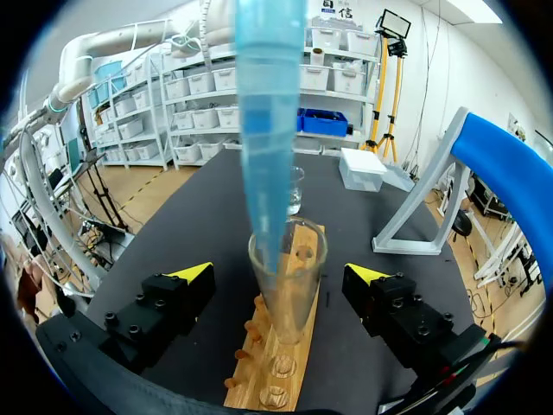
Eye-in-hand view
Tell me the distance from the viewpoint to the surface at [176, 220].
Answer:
About 13.7 in.
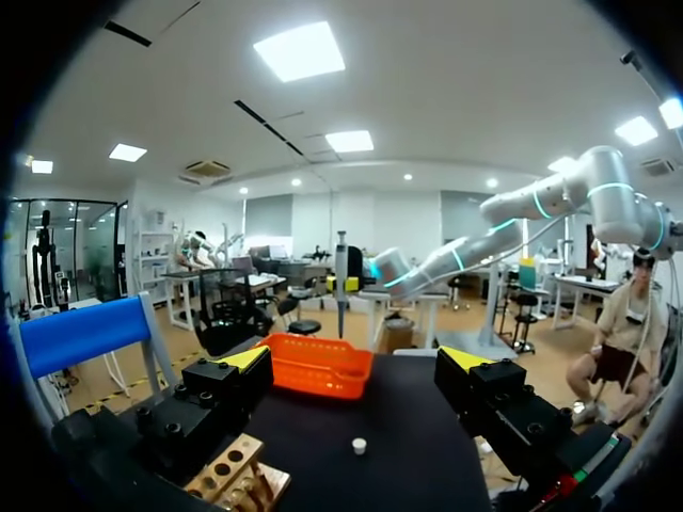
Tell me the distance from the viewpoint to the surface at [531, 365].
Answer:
About 61.9 in.
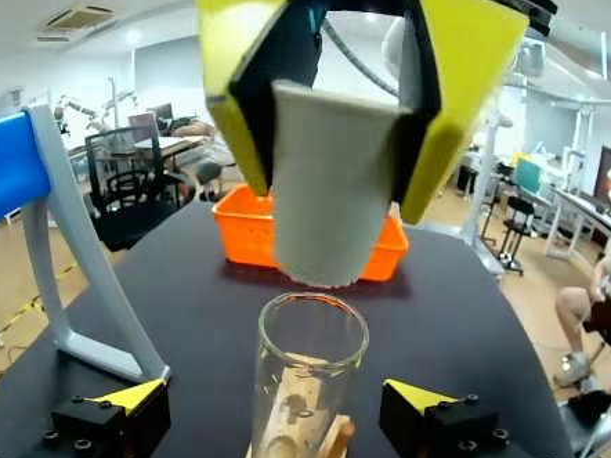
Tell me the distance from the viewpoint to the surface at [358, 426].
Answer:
About 8.6 in.
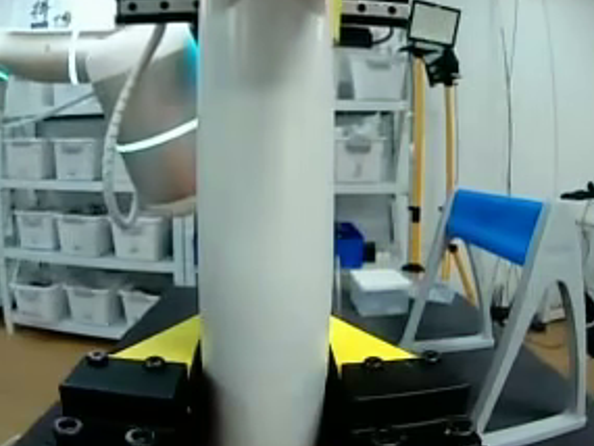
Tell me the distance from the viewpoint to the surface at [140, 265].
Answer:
About 87.2 in.
